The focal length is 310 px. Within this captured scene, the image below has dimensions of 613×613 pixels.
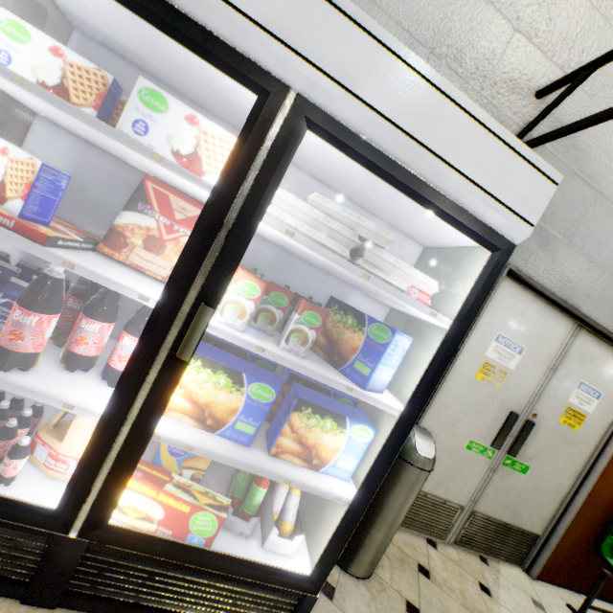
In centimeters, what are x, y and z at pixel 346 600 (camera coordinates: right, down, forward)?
(23, 166, 174)

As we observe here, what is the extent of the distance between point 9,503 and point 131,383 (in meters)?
0.57

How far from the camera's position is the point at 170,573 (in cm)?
121

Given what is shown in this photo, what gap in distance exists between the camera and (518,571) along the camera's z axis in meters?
2.92

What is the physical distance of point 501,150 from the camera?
43.9 inches

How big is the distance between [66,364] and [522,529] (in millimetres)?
3914

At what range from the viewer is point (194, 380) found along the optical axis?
4.02 feet

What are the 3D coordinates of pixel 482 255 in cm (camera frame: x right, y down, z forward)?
(79, -23, 137)

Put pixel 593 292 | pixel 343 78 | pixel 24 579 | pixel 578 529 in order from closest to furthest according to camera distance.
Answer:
pixel 343 78, pixel 24 579, pixel 593 292, pixel 578 529

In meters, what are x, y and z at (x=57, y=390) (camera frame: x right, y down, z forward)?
(-0.87, 0.29, 1.07)

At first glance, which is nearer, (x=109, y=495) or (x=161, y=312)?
(x=161, y=312)

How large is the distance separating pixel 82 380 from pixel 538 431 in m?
3.42

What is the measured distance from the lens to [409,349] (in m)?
1.54

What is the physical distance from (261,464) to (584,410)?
10.3 ft

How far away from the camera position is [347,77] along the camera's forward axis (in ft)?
3.20

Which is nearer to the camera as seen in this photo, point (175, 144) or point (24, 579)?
point (175, 144)

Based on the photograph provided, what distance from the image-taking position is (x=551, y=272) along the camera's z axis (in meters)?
2.37

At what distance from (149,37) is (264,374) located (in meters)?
1.36

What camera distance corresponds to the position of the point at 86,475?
1.05m

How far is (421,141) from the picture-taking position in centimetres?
105

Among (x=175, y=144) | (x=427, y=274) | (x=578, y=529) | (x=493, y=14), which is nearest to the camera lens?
(x=175, y=144)

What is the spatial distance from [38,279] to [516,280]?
9.40ft

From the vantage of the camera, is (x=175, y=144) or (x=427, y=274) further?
(x=427, y=274)
